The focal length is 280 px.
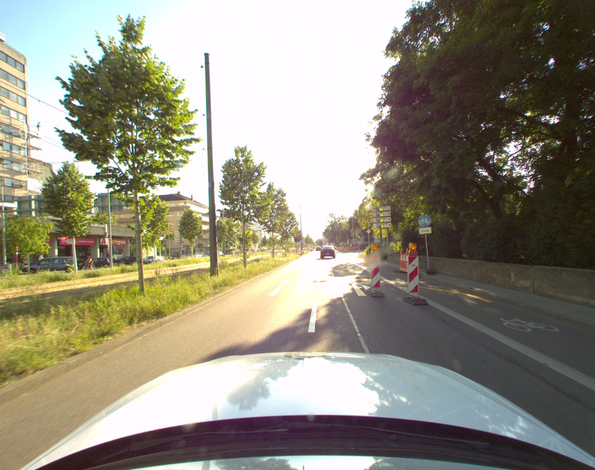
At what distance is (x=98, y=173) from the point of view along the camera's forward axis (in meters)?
7.06

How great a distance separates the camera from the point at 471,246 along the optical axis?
1245cm

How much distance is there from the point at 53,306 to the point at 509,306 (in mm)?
11142

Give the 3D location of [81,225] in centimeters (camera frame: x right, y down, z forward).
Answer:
(-1401, -56, 1847)

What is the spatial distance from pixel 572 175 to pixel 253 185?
13838 mm

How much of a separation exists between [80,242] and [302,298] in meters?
48.2

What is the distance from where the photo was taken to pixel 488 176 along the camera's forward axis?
13.1m

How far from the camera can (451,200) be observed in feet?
53.5

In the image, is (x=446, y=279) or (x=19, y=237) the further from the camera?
(x=19, y=237)

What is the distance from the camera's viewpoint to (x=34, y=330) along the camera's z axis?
15.9 ft

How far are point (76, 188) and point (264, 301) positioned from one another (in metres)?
17.2

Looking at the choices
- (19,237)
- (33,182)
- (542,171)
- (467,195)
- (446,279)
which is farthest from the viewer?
(33,182)

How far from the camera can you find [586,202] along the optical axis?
7156 millimetres

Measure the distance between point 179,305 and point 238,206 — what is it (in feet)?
37.8

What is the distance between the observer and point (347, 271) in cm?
1734

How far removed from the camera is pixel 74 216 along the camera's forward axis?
56.0 ft

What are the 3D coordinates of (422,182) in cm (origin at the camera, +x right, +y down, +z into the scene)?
(640, -262, 1429)

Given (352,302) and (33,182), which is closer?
(352,302)

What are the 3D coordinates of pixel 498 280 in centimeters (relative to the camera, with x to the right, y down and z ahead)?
(662, 148, 902)

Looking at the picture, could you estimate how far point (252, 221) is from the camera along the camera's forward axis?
53.2ft

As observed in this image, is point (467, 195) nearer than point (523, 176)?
No

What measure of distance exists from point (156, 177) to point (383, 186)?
17.6 m

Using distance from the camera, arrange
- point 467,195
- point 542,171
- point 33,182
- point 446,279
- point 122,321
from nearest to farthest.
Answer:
point 122,321
point 542,171
point 446,279
point 467,195
point 33,182
